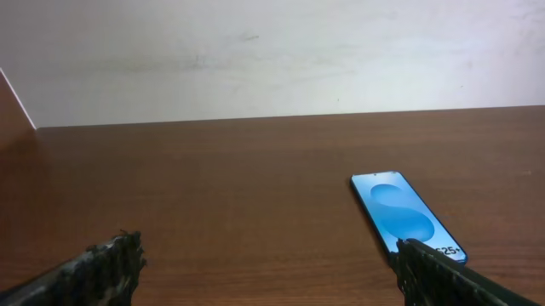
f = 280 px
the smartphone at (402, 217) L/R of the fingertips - Right.
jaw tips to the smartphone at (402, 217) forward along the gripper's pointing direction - 7.5 inches.
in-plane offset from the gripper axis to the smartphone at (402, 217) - 6.1 inches right, then 5.5 inches down.
